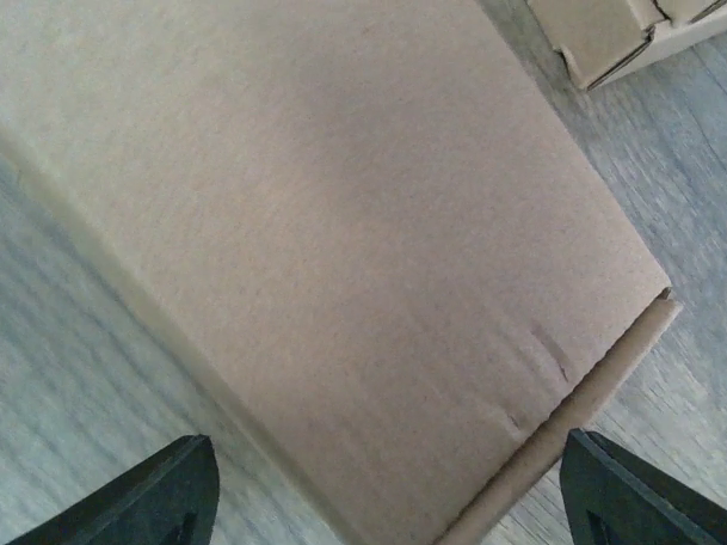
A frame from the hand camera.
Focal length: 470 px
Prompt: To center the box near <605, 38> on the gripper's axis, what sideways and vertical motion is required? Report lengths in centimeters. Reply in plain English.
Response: Aligning the claw with the box near <605, 38> in the gripper frame takes 7.4cm right and 8.3cm up.

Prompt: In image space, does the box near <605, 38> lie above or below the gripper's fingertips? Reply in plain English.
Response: The box near <605, 38> appears above the gripper's fingertips in the 2D image.

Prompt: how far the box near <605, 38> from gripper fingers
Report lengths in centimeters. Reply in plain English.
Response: Right now, the box near <605, 38> is 15.5cm from the gripper tips.

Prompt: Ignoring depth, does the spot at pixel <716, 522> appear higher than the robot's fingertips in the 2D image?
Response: No.

